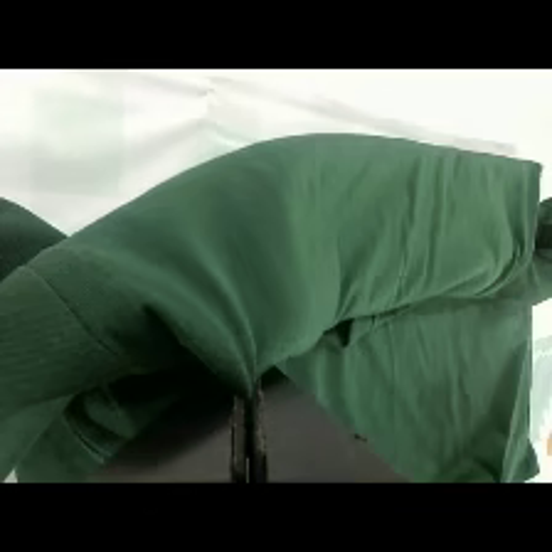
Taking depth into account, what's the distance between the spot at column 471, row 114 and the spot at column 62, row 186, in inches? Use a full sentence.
The Euclidean distance from the spot at column 471, row 114 to the spot at column 62, row 186 measures 13.3 in.
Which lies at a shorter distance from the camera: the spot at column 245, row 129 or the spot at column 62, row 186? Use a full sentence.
Between the spot at column 62, row 186 and the spot at column 245, row 129, the nearer to the camera turns out to be the spot at column 62, row 186.
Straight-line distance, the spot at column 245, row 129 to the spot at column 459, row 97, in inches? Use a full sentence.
The distance separating the spot at column 245, row 129 and the spot at column 459, row 97 is roughly 8.6 in.
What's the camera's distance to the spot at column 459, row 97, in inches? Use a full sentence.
The estimated depth of the spot at column 459, row 97 from the camera is 17.3 in.
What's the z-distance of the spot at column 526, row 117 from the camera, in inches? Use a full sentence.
The z-distance from the camera to the spot at column 526, row 117 is 20.4 in.
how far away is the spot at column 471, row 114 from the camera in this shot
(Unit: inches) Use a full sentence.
The estimated depth of the spot at column 471, row 114 from the camera is 17.8 in.
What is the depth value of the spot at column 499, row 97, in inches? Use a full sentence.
The spot at column 499, row 97 lies at roughly 18.9 in from the camera.
